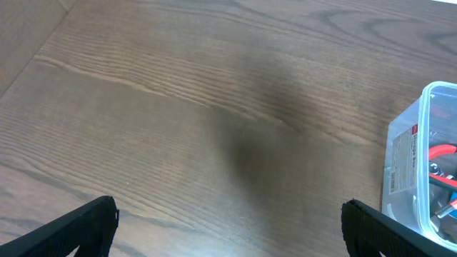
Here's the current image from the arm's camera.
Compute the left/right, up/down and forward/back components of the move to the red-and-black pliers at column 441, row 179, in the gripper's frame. Right: 26.7 centimeters, then down: 11.2 centimeters, then forward: 16.1 centimeters
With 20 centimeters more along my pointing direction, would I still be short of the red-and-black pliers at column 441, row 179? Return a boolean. False
